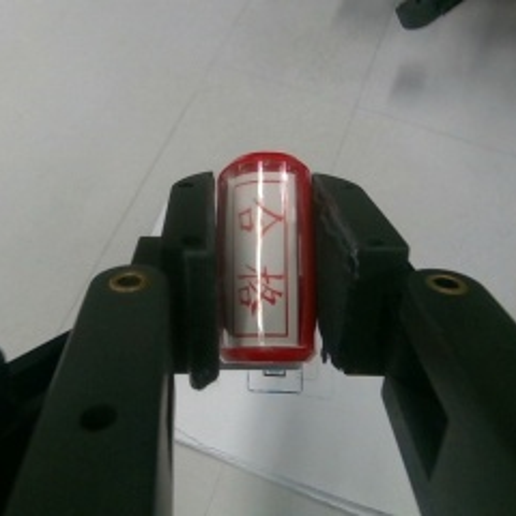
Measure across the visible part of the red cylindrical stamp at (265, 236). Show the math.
Real size ≈ 4.7 cm
Edges: (263, 153), (268, 361)
Apparent size = √((268 - 263)² + (361 - 153)²) = 208 px
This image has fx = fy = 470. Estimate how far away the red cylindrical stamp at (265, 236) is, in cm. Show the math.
Distance from the camera = focal length · real size / apparent size = 470 · 4.7 / 208 = 10.6 cm
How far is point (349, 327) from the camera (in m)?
0.09
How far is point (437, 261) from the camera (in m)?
0.23
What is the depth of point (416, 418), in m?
0.08
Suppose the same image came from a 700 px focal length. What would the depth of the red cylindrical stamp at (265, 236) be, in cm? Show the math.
Distance from the camera = focal length · real size / apparent size = 700 · 4.7 / 208 = 15.8 cm
